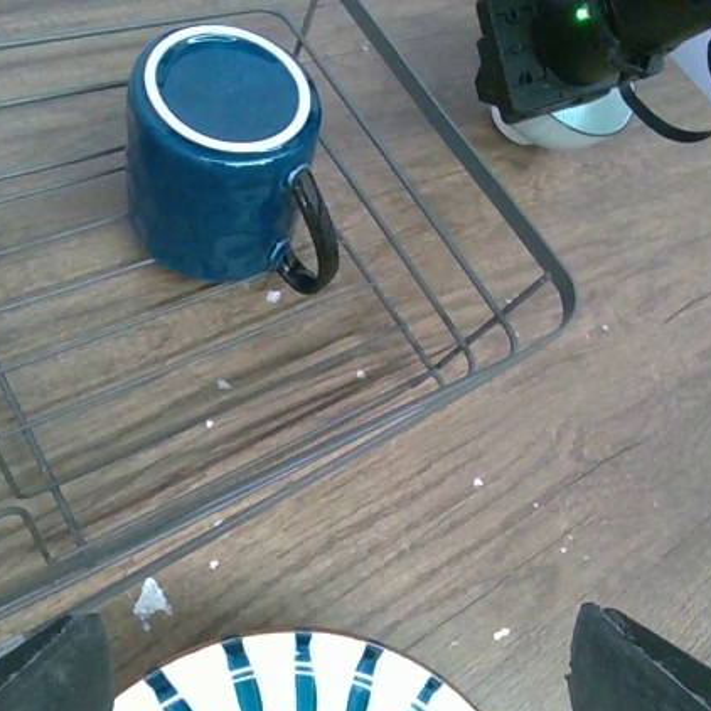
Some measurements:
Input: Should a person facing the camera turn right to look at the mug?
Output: yes
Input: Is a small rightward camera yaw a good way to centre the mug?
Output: no
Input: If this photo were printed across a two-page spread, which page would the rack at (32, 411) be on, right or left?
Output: left
